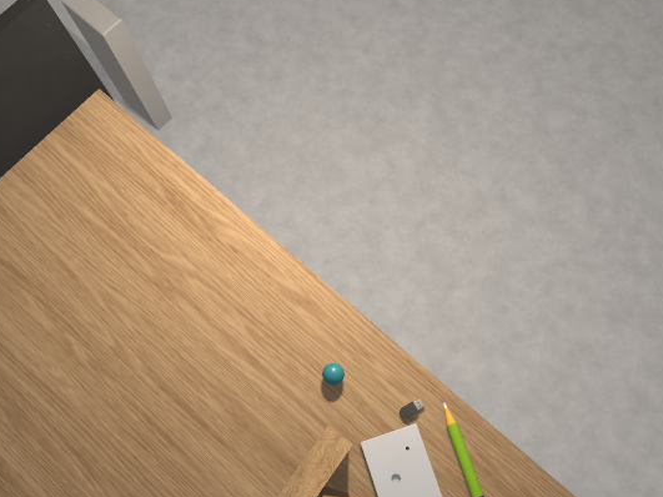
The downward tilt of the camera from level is 73 degrees.
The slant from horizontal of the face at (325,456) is 70 degrees.
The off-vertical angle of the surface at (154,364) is 90 degrees.
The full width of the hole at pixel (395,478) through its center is 0.013m.
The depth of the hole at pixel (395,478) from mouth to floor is 0.006m.
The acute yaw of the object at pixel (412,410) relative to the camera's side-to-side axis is 31 degrees.
